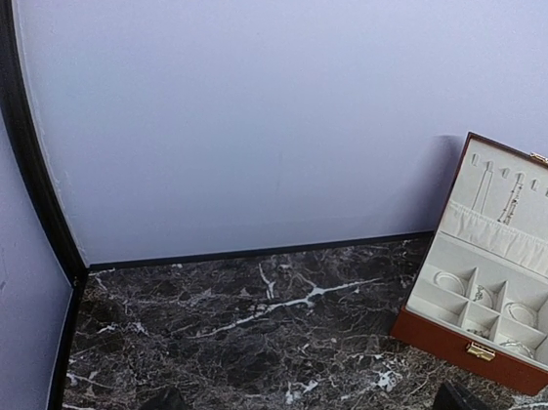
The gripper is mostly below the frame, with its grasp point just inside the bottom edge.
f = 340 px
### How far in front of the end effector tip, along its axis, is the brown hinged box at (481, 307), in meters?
0.279

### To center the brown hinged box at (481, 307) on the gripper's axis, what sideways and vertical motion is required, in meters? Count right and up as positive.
0.245, -0.183

